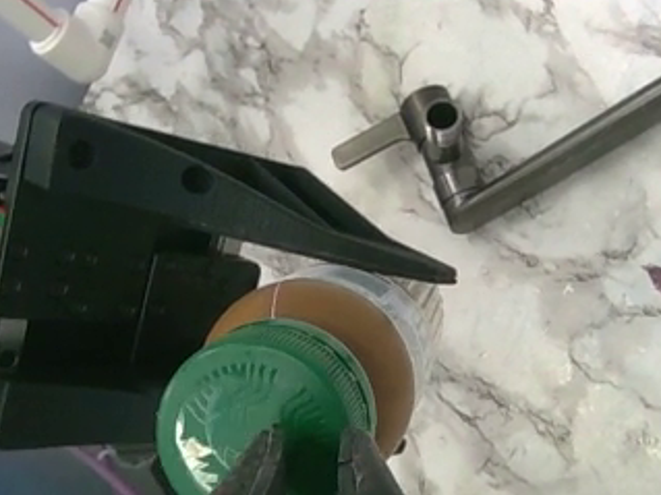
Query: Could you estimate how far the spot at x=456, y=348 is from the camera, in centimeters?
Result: 47.2
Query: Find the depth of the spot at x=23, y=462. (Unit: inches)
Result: 29.9
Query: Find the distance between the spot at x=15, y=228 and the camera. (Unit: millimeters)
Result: 225
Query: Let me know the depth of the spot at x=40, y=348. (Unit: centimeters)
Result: 24.4
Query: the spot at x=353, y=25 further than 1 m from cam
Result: Nope.
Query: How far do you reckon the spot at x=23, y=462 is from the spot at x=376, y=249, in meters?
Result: 0.635
